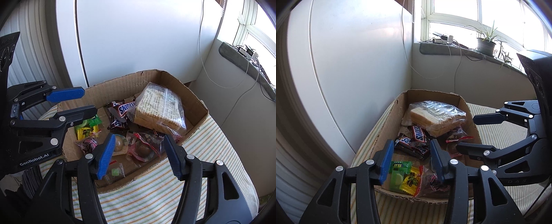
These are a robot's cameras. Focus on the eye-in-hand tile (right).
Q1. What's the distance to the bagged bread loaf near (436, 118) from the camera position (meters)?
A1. Estimated at 0.187 m.

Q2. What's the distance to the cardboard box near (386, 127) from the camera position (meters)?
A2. Estimated at 0.186 m.

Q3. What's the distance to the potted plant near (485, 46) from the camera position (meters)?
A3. Estimated at 0.454 m.

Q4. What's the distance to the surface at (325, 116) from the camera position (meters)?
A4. Estimated at 0.120 m.

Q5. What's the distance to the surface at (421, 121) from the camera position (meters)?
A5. Estimated at 0.211 m.

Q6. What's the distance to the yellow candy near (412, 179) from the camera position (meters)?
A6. Estimated at 0.146 m.

